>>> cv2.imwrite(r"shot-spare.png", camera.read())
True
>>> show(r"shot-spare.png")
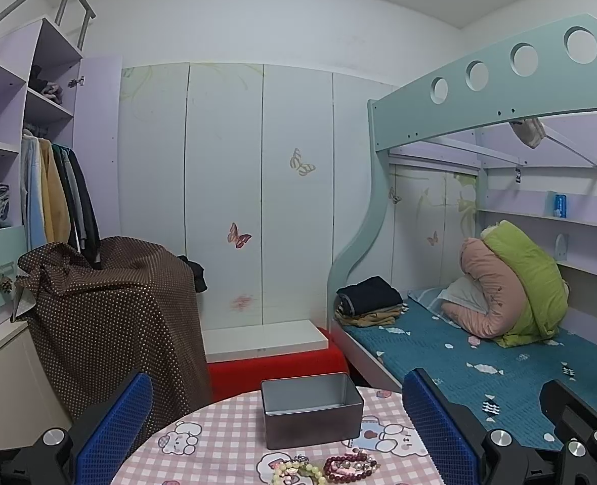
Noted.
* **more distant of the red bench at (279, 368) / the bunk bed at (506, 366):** The red bench
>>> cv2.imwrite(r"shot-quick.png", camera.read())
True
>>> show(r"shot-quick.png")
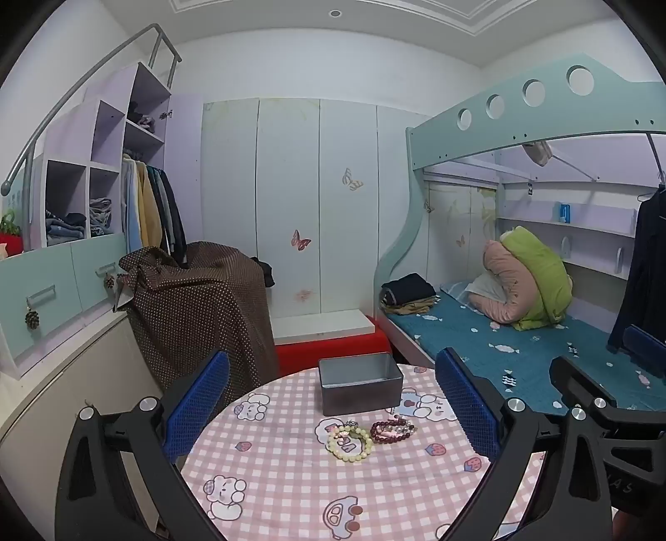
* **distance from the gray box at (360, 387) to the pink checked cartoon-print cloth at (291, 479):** 0.19 m
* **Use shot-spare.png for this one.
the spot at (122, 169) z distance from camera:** 1.43 m
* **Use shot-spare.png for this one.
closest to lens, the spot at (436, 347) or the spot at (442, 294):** The spot at (436, 347)
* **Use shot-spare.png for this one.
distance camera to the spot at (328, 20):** 1.66 m
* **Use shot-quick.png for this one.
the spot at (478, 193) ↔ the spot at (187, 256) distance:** 2.21 m
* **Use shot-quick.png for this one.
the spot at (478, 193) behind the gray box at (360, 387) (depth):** 1.41 m
